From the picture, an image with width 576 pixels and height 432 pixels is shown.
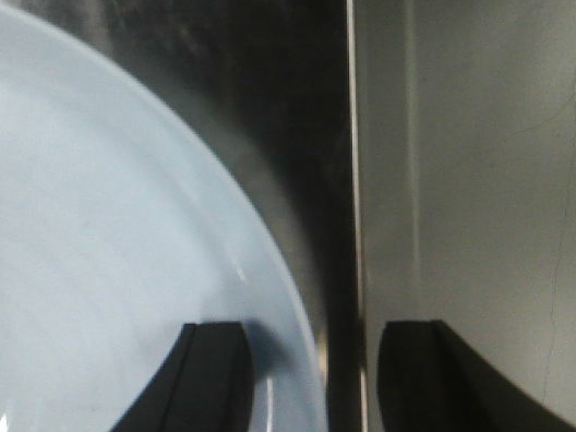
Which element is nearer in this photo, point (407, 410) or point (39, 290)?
point (407, 410)

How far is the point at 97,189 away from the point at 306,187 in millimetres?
49

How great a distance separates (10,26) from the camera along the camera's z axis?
115 mm

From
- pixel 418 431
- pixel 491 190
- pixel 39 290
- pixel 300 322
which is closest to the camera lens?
pixel 418 431

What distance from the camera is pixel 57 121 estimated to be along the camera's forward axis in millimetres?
126

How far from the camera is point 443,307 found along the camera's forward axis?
86.9cm

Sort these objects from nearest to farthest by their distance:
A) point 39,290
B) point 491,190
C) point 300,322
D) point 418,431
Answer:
point 418,431 < point 300,322 < point 39,290 < point 491,190

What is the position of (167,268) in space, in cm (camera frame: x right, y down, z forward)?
(-2.8, 1.3, 12.9)

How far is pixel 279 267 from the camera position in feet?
0.367

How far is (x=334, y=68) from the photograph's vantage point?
0.392ft

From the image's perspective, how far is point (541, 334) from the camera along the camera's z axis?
85.7 cm

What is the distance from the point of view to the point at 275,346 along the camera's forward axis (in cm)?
11.8

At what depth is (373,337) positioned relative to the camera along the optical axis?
12.1 cm

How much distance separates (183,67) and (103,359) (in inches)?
2.88

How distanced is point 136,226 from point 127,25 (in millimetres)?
45

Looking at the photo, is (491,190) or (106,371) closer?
(106,371)

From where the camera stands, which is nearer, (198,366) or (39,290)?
(198,366)

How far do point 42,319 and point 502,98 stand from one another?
827mm

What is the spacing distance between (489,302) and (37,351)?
2.724 feet

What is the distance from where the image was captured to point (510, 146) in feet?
2.756

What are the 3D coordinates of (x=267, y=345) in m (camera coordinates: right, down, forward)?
(-0.004, 0.028, 0.117)

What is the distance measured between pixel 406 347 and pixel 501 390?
20 millimetres

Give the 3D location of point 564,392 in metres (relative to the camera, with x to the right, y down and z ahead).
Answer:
(0.447, 0.286, 0.871)
